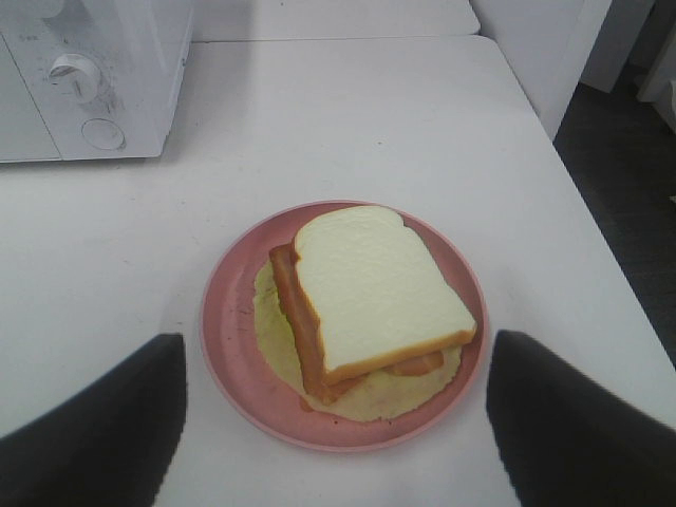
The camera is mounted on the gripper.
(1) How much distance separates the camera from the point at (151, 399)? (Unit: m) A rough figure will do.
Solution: Roughly 0.10 m.
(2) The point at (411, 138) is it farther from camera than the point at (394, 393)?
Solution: yes
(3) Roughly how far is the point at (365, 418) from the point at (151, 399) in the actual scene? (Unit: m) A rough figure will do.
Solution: Straight line: 0.28 m.
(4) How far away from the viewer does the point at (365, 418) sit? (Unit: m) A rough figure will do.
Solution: That's 0.35 m.
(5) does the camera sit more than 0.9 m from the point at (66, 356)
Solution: no
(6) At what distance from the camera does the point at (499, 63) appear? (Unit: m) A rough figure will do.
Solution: 0.67 m, roughly.
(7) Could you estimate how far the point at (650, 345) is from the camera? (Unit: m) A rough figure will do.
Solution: About 0.41 m.
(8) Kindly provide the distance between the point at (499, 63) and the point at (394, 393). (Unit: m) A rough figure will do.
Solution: Roughly 0.48 m.
